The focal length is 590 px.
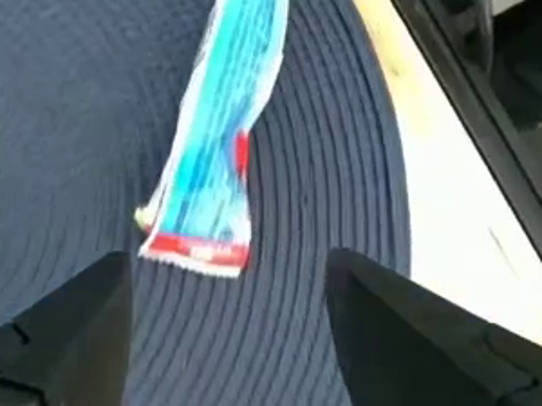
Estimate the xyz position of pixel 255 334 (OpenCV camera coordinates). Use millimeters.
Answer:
(-6, 44, 200)

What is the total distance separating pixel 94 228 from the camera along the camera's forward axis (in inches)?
7.28

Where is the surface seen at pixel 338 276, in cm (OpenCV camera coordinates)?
(1.1, 1.2, 10.2)

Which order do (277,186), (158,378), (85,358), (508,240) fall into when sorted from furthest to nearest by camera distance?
(508,240) > (277,186) > (158,378) > (85,358)

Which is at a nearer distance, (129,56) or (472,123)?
(129,56)

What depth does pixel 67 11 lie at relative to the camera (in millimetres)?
191

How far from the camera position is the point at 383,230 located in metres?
0.222

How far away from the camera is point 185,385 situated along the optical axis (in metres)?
0.189

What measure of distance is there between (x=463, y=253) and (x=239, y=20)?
0.409 ft

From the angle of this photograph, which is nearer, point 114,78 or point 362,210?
point 114,78

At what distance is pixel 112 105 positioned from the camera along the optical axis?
192 mm

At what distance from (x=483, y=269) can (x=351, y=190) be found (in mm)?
62

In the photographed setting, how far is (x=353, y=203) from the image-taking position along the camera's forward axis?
219 millimetres

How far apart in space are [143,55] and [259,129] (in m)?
0.048

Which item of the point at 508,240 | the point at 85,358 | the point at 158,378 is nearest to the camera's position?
the point at 85,358

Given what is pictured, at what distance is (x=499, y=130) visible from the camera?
0.822ft

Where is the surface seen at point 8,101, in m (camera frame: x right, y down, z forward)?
(-0.086, -0.033, 0.180)

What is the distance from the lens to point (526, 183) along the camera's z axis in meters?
0.252

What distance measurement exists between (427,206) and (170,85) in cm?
10.8

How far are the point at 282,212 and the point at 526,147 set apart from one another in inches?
4.39

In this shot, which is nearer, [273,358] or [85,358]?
[85,358]

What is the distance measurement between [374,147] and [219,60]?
0.074 m

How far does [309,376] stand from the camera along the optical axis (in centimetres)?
20.5
